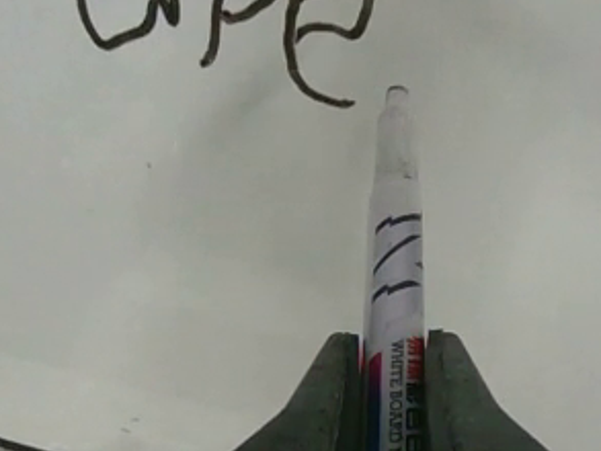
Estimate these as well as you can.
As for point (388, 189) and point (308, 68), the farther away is point (308, 68).
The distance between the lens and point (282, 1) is nine inches.
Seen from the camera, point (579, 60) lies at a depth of nine inches.
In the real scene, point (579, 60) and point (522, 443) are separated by six inches, point to point.
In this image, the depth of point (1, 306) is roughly thirteen inches.
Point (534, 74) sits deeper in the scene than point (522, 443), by five inches.
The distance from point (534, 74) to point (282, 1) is three inches.
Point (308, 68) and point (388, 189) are four inches apart.
